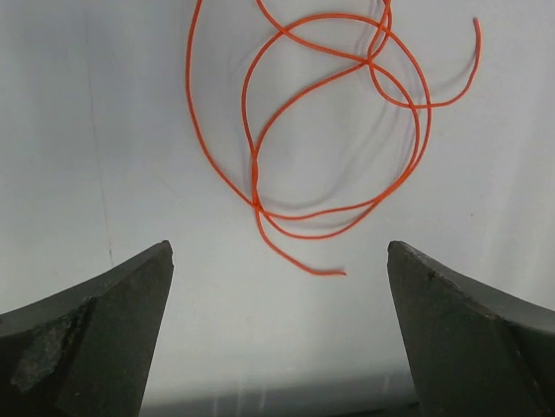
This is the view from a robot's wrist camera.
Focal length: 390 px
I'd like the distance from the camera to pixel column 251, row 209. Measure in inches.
Looks like 8.1 inches.
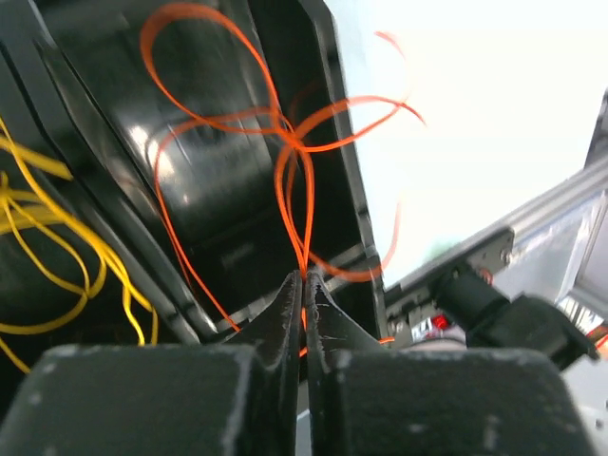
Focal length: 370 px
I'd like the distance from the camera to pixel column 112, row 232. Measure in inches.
Looks like 6.2 inches.
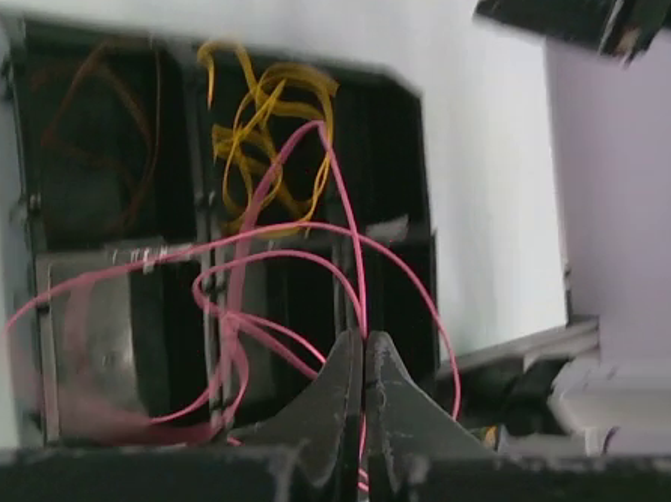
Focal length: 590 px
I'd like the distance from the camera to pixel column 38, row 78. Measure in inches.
Looks like 17.9 inches.
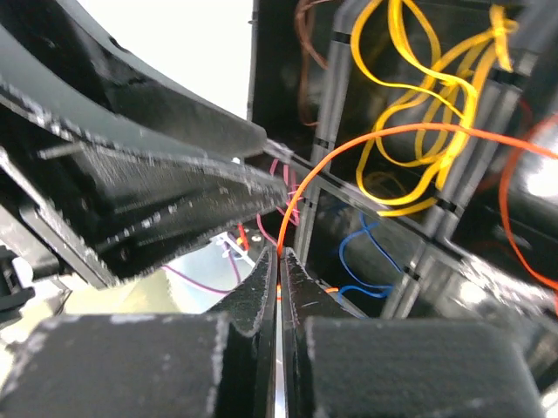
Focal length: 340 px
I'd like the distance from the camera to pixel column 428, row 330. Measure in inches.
Looks like 1.3 inches.
